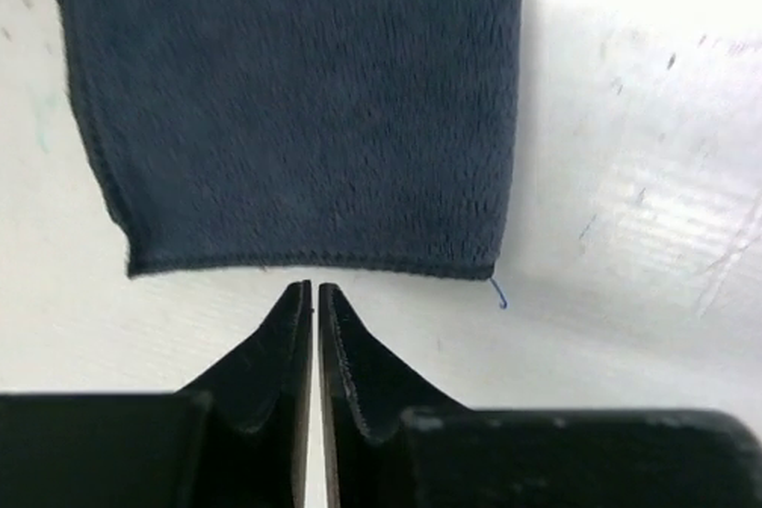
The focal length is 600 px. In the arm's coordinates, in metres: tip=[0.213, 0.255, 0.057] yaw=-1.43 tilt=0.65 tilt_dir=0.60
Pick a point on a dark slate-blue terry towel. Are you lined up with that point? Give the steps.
Dark slate-blue terry towel: at (292, 24)
Spot straight below the gripper: (361, 241)
Gap right in the image ~ -0.022 m
Gap up in the image ~ 0.067 m
Image right, in the arm's axes = (cos(yaw), sin(yaw)) = (cos(-1.43), sin(-1.43)) = (0.140, -0.990)
Image up, in the arm's axes = (-sin(yaw), cos(yaw)) = (0.990, 0.140)
Move = gap right * image right + gap up * image up = -0.022 * (0.140, -0.990) + 0.067 * (0.990, 0.140) = (0.063, 0.031) m
Goal = tip + move = (0.213, 0.255) + (0.063, 0.031) = (0.276, 0.286) m
Length of the move = sqrt(0.063**2 + 0.031**2) = 0.070 m
Lined up (within 0.02 m)? 0.070 >= 0.02, so no
